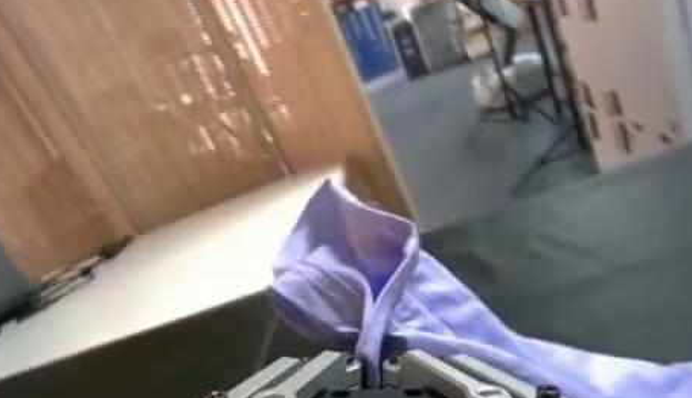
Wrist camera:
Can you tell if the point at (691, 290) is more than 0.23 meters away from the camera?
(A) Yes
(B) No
(A) Yes
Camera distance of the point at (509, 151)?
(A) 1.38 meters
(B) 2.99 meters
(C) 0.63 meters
(B) 2.99 meters
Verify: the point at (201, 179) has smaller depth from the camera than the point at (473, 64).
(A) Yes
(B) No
(A) Yes
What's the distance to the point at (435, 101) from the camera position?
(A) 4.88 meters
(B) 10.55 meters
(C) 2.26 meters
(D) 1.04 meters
(A) 4.88 meters
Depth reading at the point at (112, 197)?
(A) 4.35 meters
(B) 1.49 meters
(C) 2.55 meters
(B) 1.49 meters
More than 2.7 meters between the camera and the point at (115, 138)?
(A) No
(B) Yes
(A) No
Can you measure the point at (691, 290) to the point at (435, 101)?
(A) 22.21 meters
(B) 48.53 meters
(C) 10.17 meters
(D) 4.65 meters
(D) 4.65 meters
